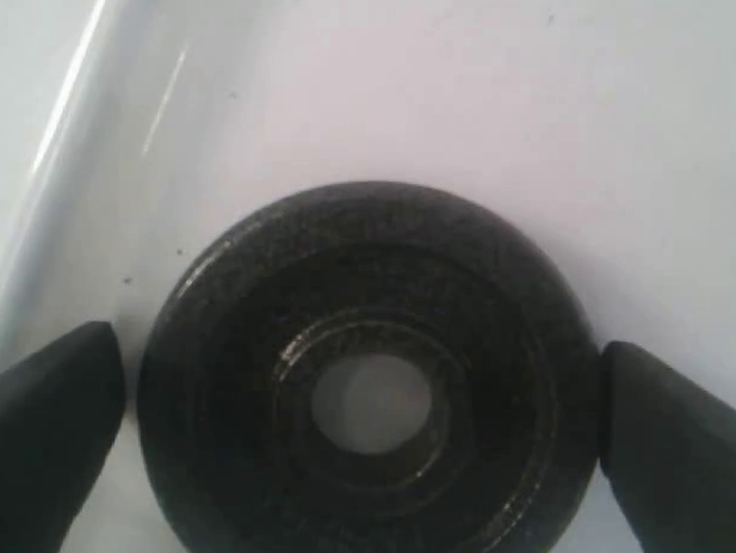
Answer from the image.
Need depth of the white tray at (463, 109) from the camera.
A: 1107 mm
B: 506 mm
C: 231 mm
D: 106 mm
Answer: D: 106 mm
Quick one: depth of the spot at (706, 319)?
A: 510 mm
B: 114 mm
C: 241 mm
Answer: B: 114 mm
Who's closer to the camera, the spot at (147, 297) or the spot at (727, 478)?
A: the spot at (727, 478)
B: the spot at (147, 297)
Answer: A: the spot at (727, 478)
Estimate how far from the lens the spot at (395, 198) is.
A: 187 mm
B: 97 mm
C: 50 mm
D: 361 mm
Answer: B: 97 mm
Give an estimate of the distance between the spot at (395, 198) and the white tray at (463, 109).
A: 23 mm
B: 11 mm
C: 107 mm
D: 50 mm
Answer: A: 23 mm
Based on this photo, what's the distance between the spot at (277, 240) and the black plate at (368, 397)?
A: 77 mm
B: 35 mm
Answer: B: 35 mm
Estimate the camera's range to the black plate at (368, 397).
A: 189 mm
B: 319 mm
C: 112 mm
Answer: C: 112 mm
